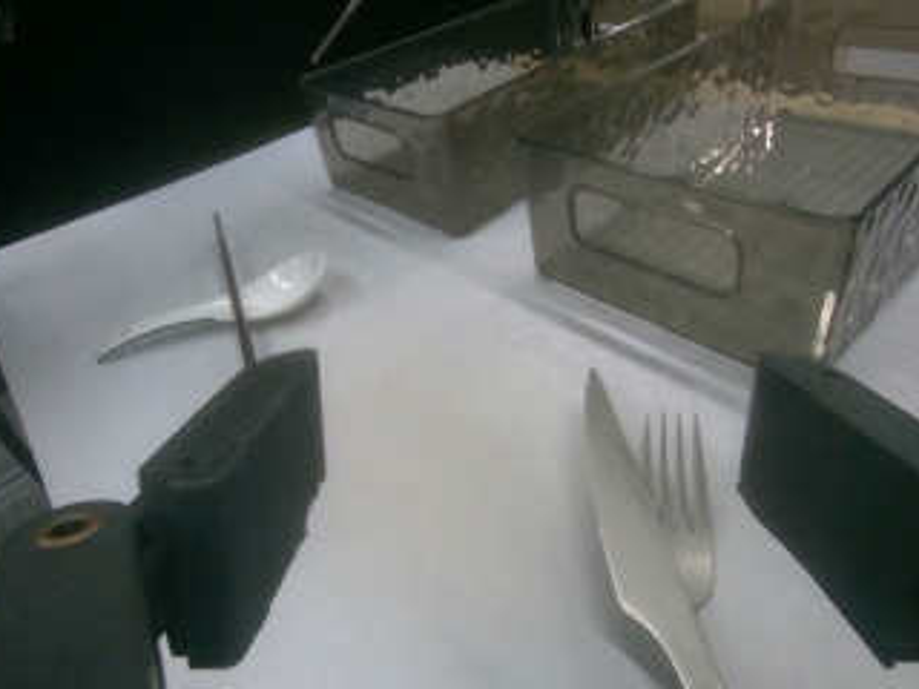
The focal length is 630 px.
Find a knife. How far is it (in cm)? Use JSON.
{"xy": [653, 595], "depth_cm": 17.7}
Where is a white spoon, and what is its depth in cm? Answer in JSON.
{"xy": [280, 291], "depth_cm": 35.1}
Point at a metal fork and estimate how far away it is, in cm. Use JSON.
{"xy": [682, 500], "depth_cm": 21.4}
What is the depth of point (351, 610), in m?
0.20
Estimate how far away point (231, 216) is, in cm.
45.1
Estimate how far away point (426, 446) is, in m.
0.25
